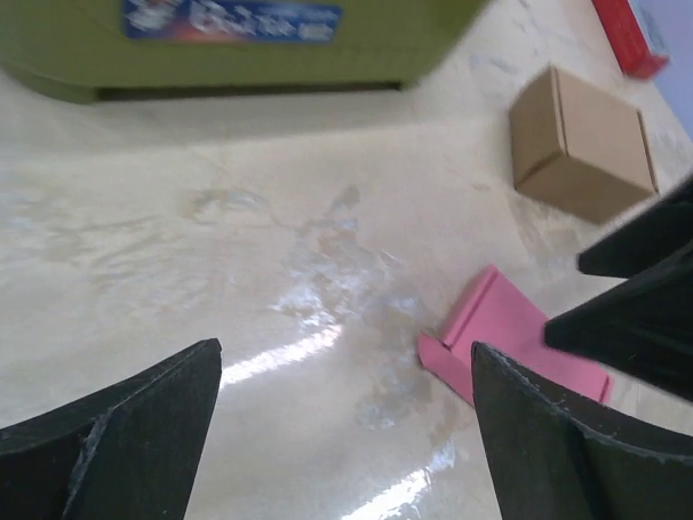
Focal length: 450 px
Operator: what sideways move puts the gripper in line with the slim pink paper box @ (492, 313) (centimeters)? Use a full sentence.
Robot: The left-right offset of the slim pink paper box with respect to the end effector is 9.5 centimetres to the right.
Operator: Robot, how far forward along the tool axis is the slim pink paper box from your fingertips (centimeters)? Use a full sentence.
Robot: The forward offset of the slim pink paper box from the gripper's fingertips along the gripper's pointing direction is 10.7 centimetres.
